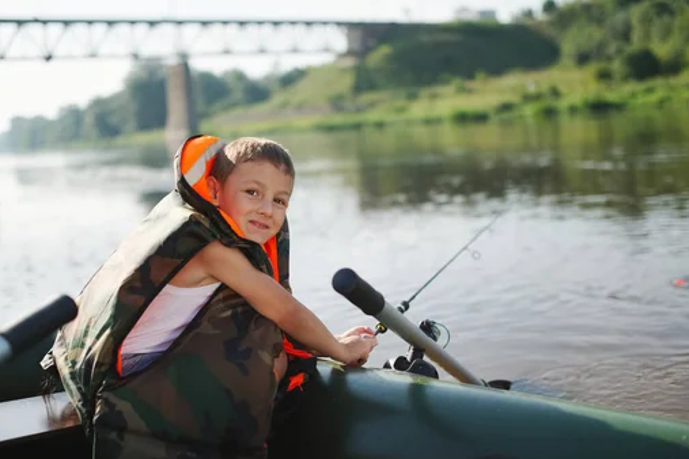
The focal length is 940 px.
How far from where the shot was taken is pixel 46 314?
2.26 metres

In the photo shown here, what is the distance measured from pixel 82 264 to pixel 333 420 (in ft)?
28.5

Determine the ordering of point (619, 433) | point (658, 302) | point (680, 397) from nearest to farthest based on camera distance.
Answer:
point (619, 433) → point (680, 397) → point (658, 302)

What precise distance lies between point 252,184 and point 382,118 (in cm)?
6214

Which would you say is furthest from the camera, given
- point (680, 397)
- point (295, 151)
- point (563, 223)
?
point (295, 151)

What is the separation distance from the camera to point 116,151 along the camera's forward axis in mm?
75659

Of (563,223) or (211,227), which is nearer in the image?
(211,227)

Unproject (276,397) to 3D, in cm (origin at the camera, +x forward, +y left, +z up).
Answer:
(276, 20, -49)

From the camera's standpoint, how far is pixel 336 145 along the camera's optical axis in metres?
40.4

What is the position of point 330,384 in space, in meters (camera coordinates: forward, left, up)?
(2.80, 0.04, -0.46)

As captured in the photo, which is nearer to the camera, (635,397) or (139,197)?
(635,397)

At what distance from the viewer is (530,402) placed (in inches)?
97.1

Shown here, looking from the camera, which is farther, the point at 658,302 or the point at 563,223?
the point at 563,223

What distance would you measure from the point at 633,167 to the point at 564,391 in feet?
39.3

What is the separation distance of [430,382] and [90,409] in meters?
0.95

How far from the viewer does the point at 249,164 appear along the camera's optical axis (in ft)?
8.55

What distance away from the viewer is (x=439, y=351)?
10.0 feet

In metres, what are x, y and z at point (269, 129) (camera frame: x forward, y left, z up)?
(72.39, 5.75, 7.68)

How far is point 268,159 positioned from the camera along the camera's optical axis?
262 centimetres

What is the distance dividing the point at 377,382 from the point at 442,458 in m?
0.35

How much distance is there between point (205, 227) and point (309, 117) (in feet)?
247

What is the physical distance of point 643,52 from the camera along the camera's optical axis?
61583mm

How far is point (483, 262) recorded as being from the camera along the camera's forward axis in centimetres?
871
